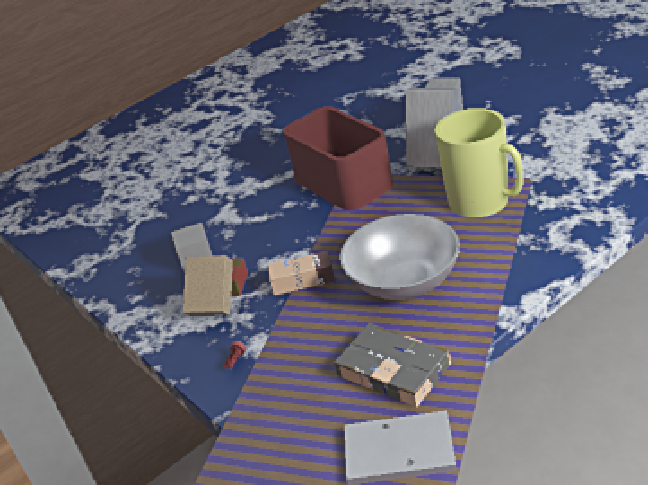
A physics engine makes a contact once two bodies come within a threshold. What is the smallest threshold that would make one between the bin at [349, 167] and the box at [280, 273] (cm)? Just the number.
12.2
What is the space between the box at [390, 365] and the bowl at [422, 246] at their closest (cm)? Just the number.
3.9
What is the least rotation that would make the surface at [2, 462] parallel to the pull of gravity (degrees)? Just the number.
0
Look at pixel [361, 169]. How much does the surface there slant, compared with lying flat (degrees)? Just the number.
90
